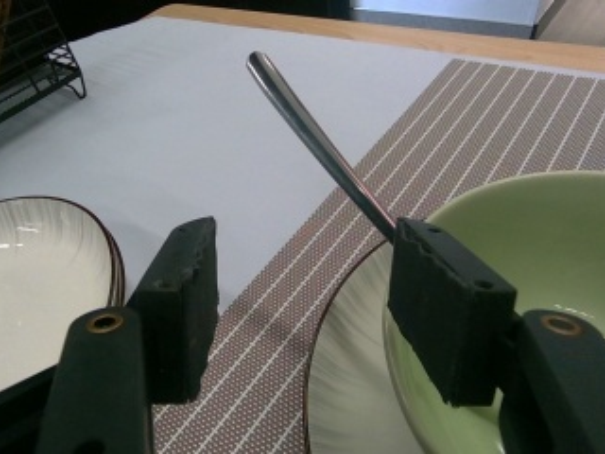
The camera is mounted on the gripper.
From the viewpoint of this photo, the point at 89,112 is 38cm away.
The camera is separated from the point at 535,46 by 39cm.
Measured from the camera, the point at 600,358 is 6cm away.
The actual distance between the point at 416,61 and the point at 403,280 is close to 31cm.
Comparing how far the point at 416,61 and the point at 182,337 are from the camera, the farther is the point at 416,61.
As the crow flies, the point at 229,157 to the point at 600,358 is 27cm.
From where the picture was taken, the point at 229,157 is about 30cm away.
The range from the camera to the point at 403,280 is 9cm.
